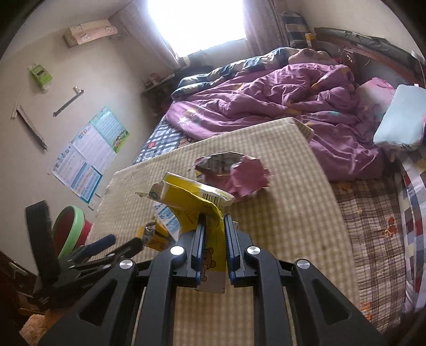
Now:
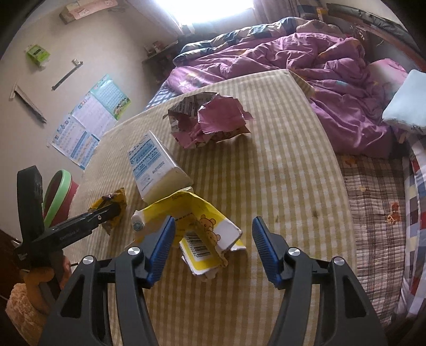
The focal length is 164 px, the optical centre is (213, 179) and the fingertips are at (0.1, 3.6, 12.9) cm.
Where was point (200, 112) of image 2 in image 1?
[232, 174]
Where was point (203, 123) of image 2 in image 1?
[238, 187]
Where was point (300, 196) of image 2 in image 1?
[312, 237]
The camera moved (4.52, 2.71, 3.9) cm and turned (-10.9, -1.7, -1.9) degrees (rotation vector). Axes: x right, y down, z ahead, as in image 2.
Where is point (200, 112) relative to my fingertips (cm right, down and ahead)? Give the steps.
Match in image 1: (232, 174)
Lens distortion: small
Corrected for the turn = (232, 174) rotated by (10.9, 1.7, 1.9) degrees = (238, 143)
Parallax in x = 238 − 200 = 38 px
Pixels from centre = 238 − 213 = 25 px
Depth = (focal length × move right − pixels from centre × move ahead) / parallax = (164 × 4.52 − 25 × 3.9) / 38 = (741.28 − 97.5) / 38 = 643.78 / 38 = 16.9 cm
Right of the camera ≈ -1.5 cm
Down from the camera ≈ -7.4 cm
From the fingertips = (right, down, depth) − fingertips = (-1.5, -7.4, 16.9) − (0.1, 3.6, 12.9) = (-1.6, -11.0, 4.0) cm
Between the fingers? no
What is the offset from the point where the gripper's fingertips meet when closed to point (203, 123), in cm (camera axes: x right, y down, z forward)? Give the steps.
Match in image 1: (238, 187)
Lens distortion: small
Corrected for the turn = (238, 187) rotated by (10.9, 1.7, 1.9) degrees = (243, 157)
Parallax in x = 243 − 203 = 40 px
Pixels from centre = 243 − 213 = 30 px
Depth = (focal length × move right − pixels from centre × move ahead) / parallax = (164 × 4.52 − 30 × 3.9) / 40 = (741.28 − 117) / 40 = 624.28 / 40 = 15.6 cm
Right of the camera ≈ -1.0 cm
Down from the camera ≈ -5.5 cm
From the fingertips = (right, down, depth) − fingertips = (-1.0, -5.5, 15.6) − (0.1, 3.6, 12.9) = (-1.1, -9.1, 2.7) cm
Between the fingers? no
